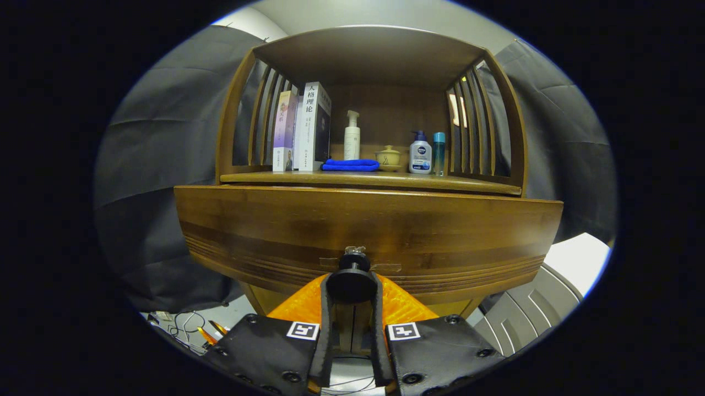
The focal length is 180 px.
Q: Which of pixel [391, 130] and pixel [286, 260] is the camera farther from?
A: pixel [391, 130]
Q: What's the distance to pixel [301, 233] from the camera position? Roughly is fine. Spell it out.
A: fifteen centimetres
Q: From the viewpoint of this shot, is pixel [316, 147] under 60 centimetres away? Return a boolean.
A: true
Q: If I'm looking through this camera, how far away is pixel [324, 243]? Roughly is fine. Spell it out.
A: sixteen centimetres
